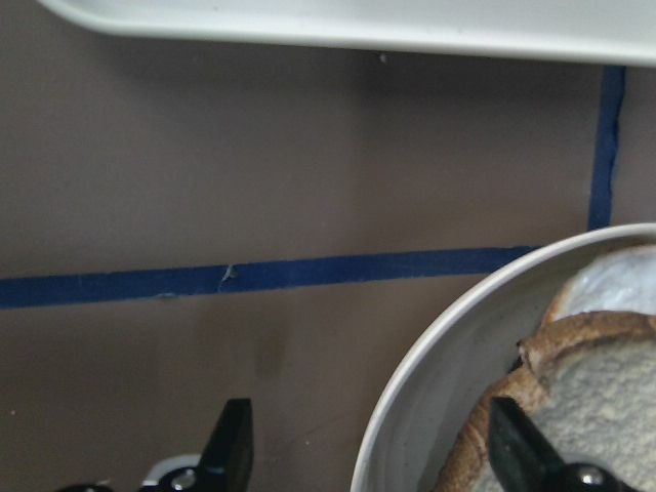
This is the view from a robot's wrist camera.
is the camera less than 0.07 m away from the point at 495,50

nope

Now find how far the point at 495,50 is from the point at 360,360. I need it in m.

Looks like 0.117 m.

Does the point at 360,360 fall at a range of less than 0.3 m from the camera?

yep

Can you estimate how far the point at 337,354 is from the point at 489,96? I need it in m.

They're about 0.106 m apart.

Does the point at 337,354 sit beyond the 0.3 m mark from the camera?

nope

